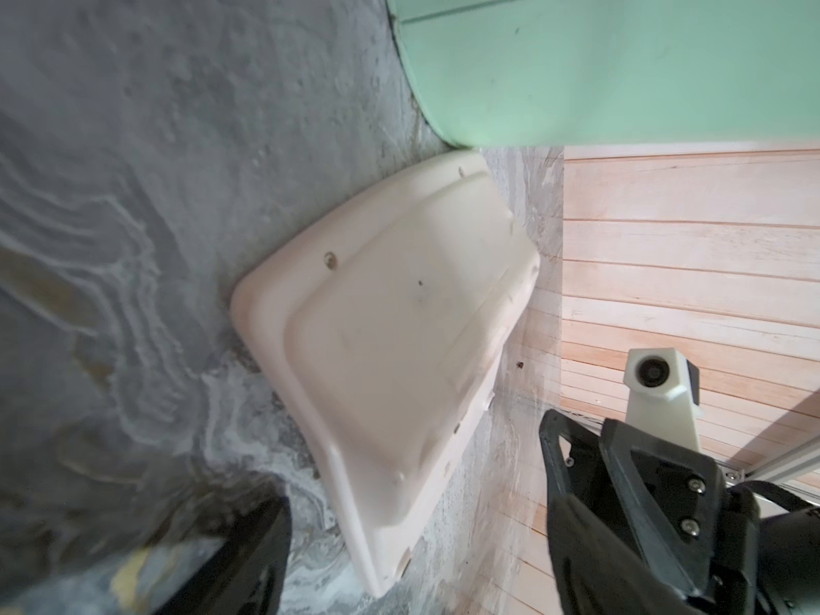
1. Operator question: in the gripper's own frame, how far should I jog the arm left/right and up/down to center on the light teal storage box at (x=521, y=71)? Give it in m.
0.026 metres right, then 0.100 metres up
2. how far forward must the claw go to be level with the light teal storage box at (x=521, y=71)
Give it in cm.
4.3 centimetres
